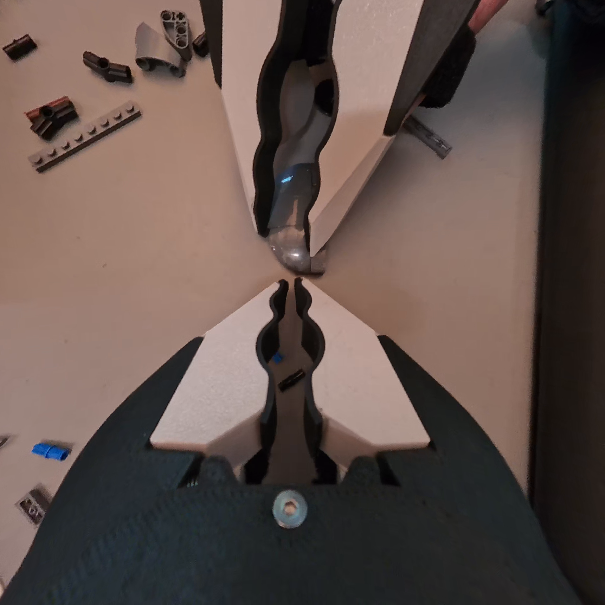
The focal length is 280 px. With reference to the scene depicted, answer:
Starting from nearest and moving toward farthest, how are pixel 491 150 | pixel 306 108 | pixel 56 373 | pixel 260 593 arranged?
1. pixel 260 593
2. pixel 56 373
3. pixel 306 108
4. pixel 491 150

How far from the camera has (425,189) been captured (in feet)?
0.59

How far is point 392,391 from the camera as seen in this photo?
0.08 metres

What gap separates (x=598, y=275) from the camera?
164 millimetres

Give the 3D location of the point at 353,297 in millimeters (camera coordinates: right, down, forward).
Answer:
(29, -3, 167)

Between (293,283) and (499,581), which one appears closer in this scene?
(499,581)

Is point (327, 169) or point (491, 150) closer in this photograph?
point (327, 169)

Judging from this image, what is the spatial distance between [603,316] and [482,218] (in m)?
0.08

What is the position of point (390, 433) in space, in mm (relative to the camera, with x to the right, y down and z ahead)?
(20, 30, 65)

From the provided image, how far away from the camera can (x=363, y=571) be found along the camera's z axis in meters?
0.04

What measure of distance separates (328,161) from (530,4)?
224mm

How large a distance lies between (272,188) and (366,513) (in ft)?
0.45

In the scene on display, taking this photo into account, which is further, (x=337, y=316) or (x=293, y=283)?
(x=293, y=283)

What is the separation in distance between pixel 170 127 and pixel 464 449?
0.20m

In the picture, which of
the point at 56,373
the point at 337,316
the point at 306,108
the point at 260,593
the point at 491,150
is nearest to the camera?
the point at 260,593

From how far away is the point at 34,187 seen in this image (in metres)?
0.15

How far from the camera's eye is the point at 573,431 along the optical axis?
155 mm

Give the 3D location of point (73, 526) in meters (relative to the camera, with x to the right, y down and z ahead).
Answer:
(-0.041, 0.040, 0.047)

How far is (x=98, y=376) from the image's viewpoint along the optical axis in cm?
14.3

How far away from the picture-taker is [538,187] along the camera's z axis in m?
0.19

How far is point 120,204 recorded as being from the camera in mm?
156

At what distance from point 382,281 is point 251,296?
0.254 ft

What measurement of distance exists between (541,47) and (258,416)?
0.29 m
